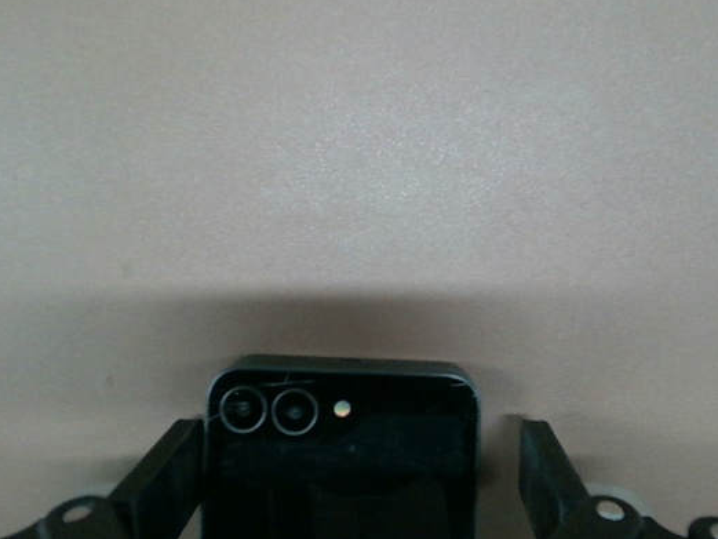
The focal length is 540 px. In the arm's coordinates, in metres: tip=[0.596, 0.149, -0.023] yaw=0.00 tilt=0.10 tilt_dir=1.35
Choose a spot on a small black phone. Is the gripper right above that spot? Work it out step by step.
Small black phone: pixel (343, 459)
Spot straight below the gripper: (363, 432)
Gap right in the image: about -0.004 m
Gap up in the image: about 0.004 m
Image right, in the arm's axes = (cos(yaw), sin(yaw)) = (cos(0.00), sin(0.00)) = (1.000, 0.000)
Image up, in the arm's axes = (-sin(yaw), cos(yaw)) = (0.000, 1.000)
Move = gap right * image right + gap up * image up = -0.004 * (1.000, 0.000) + 0.004 * (0.000, 1.000) = (-0.004, 0.004) m
Target = tip + move = (0.596, 0.149) + (-0.004, 0.004) = (0.592, 0.153) m
Length of the move = sqrt((-0.004)^2 + 0.004^2) = 0.006 m
Lined up (within 0.02 m)? 0.006 < 0.02, so yes
